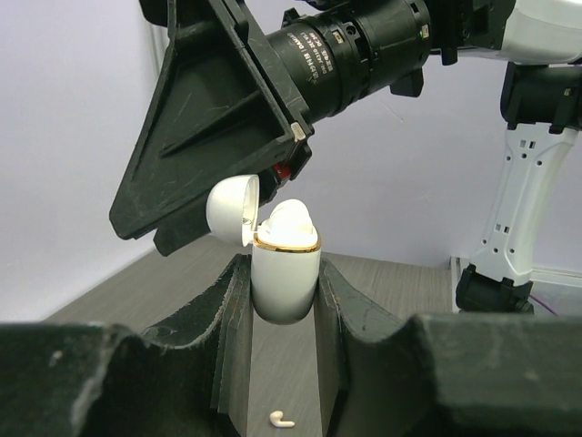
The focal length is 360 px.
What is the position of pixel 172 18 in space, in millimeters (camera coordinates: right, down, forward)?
(-47, -79, 139)

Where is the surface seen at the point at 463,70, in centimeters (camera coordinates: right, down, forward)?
(32.2, -28.2, 66.6)

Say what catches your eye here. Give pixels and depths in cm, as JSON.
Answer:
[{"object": "case", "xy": [284, 274], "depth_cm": 10.9}]

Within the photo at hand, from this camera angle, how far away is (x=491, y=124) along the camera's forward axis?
68.4cm

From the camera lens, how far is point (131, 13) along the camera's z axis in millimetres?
792

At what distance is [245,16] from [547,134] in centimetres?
39.1

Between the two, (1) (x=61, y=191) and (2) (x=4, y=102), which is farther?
(1) (x=61, y=191)

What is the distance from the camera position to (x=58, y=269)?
2.328 feet

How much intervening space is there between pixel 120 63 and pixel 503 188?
79.1 centimetres

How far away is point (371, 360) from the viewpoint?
48 millimetres

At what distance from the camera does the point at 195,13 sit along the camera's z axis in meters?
0.144

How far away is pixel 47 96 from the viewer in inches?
25.51

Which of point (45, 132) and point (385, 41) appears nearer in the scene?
point (385, 41)

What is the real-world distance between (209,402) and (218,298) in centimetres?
3.6

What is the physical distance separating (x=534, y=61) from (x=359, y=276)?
49.6 centimetres

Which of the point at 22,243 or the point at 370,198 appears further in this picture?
the point at 370,198

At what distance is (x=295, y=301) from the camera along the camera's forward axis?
11.2 cm

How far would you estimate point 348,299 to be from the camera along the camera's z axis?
9.6 cm
